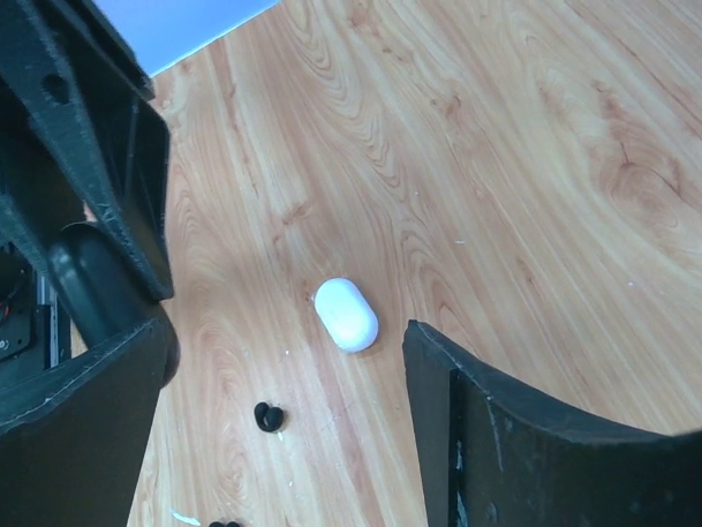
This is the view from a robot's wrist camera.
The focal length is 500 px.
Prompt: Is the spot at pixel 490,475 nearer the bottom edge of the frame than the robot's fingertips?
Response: Yes

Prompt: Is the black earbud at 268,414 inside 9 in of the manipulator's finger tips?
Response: No

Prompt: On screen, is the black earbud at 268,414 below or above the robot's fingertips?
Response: Below

